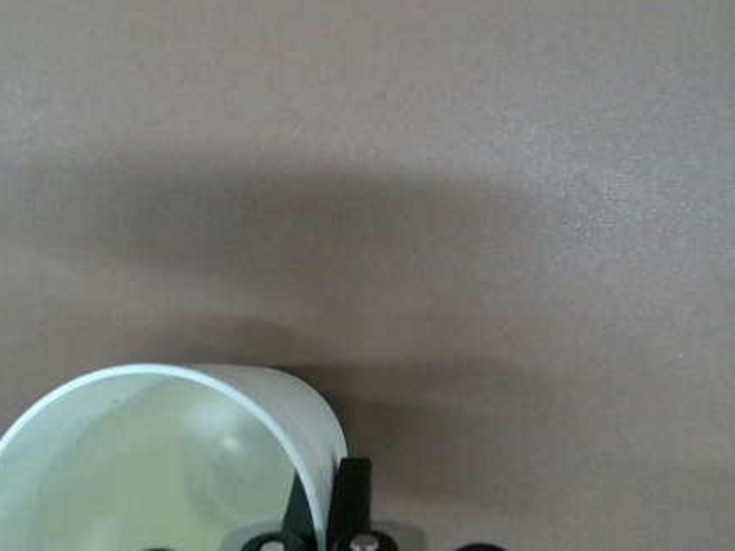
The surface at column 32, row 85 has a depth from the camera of 20.5 cm.
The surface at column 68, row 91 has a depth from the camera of 20.4 cm.
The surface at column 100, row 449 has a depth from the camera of 17.9 cm.
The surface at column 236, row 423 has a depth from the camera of 21.1 cm.
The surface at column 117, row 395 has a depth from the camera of 17.1 cm.
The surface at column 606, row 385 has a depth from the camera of 19.1 cm.
